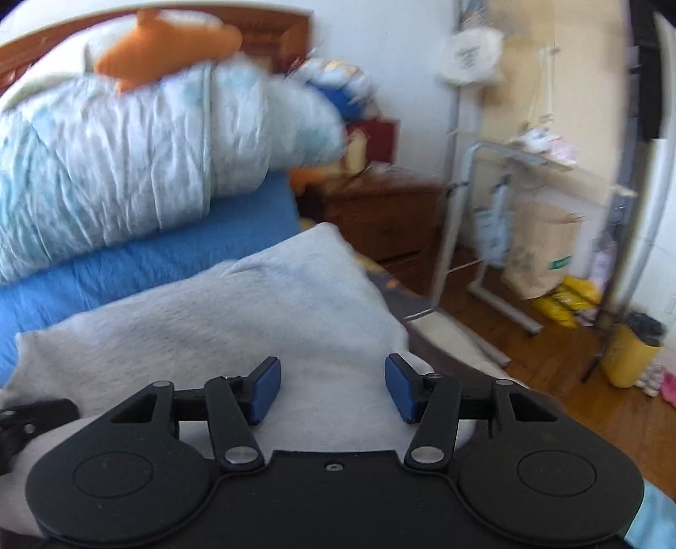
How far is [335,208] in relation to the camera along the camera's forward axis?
2.559 feet

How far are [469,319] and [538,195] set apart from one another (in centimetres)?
77.1

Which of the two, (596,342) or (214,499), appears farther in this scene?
(596,342)

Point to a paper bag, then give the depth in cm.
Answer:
(541, 254), 98.6 cm

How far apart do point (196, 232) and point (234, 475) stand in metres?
0.30

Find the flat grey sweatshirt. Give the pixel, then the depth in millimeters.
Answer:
[237,304], 183 millimeters

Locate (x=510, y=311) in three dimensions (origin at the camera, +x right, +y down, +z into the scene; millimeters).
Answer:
(742, 71, 1169)

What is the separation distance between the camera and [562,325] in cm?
116.7

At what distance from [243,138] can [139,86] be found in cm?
13.8

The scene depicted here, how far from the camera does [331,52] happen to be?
84.8 centimetres

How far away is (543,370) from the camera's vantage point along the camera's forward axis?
3.102ft

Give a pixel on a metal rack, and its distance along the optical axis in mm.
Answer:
(454, 219), 980 mm

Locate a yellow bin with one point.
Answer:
(630, 359)

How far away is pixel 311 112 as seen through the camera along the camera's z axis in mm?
319

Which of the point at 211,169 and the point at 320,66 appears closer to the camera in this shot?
the point at 211,169

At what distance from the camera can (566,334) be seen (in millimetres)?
1118

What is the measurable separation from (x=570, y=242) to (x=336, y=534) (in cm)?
141.0

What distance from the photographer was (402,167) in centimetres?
128.0

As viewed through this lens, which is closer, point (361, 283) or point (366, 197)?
point (361, 283)

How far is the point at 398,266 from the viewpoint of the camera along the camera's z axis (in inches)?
39.21

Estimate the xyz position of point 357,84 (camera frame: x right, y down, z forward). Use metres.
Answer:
(0.067, -0.575, 0.719)

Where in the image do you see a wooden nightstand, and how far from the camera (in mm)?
[380,220], 881 mm
